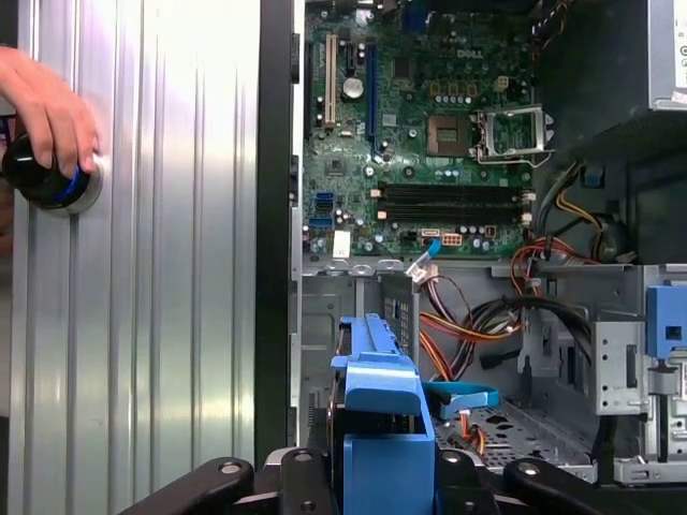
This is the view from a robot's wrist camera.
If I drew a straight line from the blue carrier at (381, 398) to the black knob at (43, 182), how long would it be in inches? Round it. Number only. 15
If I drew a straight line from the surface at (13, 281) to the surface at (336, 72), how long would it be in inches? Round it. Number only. 15
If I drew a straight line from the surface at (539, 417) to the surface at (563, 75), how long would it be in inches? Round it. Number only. 12
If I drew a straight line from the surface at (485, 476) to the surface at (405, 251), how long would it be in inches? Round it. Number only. 12
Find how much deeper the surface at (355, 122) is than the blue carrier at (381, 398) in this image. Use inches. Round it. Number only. 12
